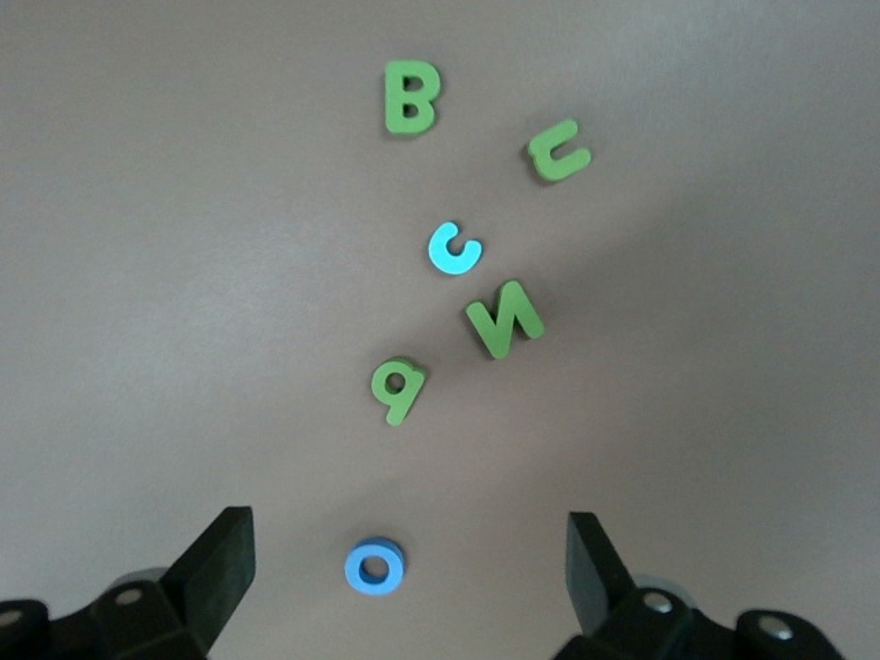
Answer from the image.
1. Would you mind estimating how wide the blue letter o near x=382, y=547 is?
Around 0.033 m across.
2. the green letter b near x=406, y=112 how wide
The green letter b near x=406, y=112: about 0.023 m.
